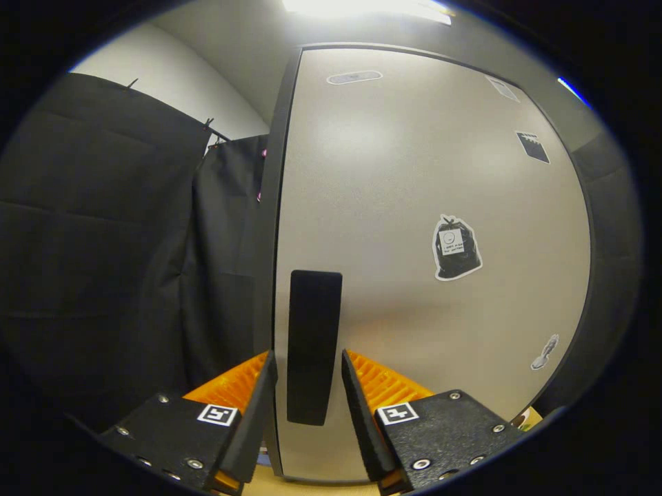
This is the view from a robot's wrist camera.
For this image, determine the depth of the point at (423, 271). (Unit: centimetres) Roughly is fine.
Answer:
I'd estimate 14 cm.
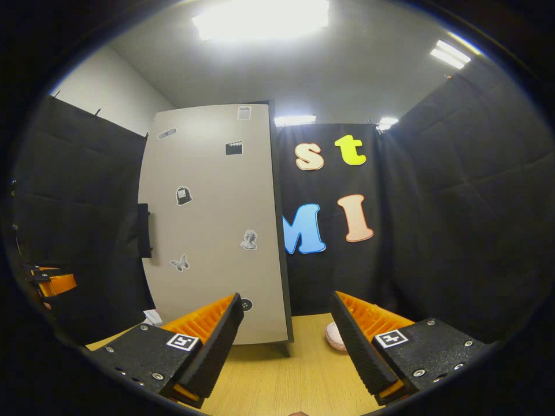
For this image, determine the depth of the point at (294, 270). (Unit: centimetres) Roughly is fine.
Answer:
I'd estimate 92 cm.
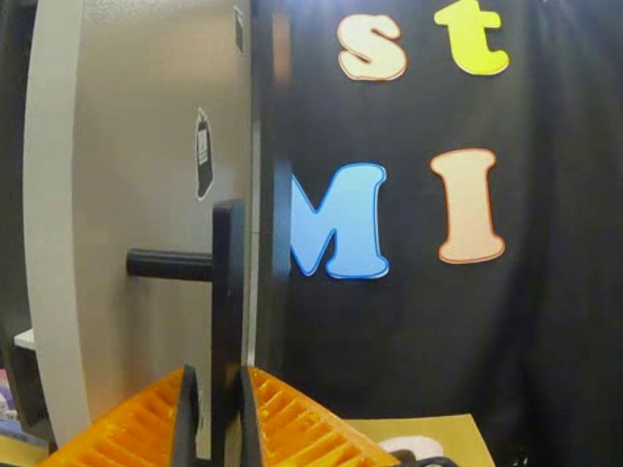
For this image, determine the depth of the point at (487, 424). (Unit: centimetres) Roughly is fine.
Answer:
I'd estimate 94 cm.
